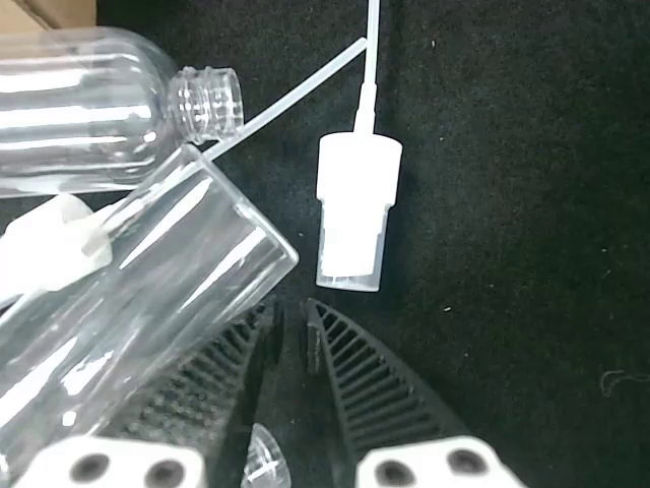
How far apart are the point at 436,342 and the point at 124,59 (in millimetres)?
124

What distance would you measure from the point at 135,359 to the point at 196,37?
0.109m

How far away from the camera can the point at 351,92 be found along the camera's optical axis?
0.503 ft

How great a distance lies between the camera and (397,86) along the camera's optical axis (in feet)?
0.500

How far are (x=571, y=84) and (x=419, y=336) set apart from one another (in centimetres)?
9.4

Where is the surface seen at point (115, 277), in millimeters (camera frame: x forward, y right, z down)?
(149, -66, 13)

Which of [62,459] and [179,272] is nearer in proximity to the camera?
[62,459]

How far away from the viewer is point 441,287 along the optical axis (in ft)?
0.487

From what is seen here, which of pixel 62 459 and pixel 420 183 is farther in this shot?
pixel 420 183

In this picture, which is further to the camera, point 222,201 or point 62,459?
point 222,201

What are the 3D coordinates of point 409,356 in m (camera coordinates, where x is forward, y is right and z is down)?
(0.148, 0.029, 0.038)

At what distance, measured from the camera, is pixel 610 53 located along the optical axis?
0.484ft

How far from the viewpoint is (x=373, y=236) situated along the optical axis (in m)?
0.139

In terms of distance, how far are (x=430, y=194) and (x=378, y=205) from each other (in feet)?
0.072

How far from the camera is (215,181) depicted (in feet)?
0.497

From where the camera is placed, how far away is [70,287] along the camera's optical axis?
0.487ft

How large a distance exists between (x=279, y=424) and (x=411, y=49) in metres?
0.130

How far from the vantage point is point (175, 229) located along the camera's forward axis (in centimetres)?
15.1

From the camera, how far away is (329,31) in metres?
0.154

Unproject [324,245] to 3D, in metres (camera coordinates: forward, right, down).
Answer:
(0.141, 0.002, 0.002)

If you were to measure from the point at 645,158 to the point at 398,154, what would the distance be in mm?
79
